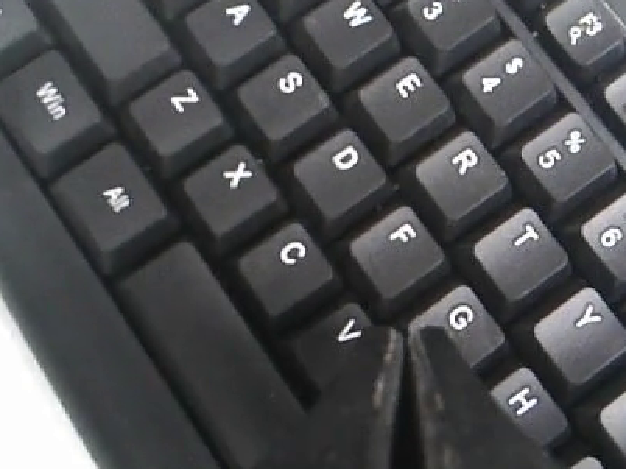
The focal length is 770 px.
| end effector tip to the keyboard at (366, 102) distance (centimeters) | 6.3 |
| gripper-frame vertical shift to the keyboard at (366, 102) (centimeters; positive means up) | 4.0 |
